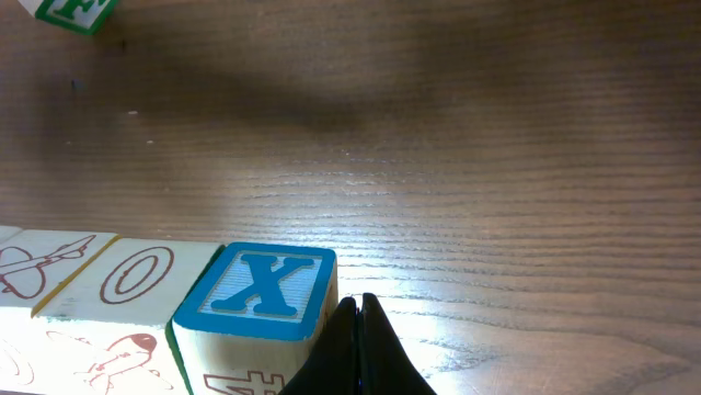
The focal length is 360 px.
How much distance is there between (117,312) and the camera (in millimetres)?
92

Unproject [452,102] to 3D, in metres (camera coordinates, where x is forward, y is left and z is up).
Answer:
(0.164, -0.049, 0.043)

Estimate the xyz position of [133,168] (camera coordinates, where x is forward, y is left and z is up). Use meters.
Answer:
(0.195, 0.118, 0.015)

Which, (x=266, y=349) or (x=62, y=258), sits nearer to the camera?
(x=266, y=349)

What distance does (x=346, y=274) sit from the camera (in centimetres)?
18.4

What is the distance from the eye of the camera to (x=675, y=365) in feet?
0.542

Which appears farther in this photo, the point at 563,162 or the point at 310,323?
the point at 563,162

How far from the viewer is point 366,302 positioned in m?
0.086

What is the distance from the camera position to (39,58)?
7.68 inches

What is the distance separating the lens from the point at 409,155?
170 mm

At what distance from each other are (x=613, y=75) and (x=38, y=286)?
0.730 ft

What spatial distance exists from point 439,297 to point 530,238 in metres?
0.052

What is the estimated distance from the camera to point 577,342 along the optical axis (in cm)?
17.1

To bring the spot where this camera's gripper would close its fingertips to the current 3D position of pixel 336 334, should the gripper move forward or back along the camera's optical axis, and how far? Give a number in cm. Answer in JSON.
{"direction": "back", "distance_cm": 2.4}

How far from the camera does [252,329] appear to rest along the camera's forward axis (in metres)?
0.081

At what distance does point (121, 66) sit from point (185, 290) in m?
0.152

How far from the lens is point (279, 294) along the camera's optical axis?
0.291 ft

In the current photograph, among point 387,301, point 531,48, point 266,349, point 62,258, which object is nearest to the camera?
point 266,349

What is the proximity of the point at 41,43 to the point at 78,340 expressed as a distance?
18.5 centimetres

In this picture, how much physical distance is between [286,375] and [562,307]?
0.146 metres

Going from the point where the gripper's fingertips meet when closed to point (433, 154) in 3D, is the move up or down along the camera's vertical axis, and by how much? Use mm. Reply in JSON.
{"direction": "up", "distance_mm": 55}

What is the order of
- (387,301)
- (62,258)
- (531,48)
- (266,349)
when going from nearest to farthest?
(266,349), (62,258), (531,48), (387,301)

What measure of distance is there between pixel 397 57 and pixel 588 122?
90mm

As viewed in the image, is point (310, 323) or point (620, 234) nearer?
point (310, 323)

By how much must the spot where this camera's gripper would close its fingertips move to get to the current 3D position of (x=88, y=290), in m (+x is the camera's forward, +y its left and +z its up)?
(0.005, 0.073, 0.008)

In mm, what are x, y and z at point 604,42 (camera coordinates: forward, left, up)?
(150, -110, 66)

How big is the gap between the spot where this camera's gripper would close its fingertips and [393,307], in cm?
9.4
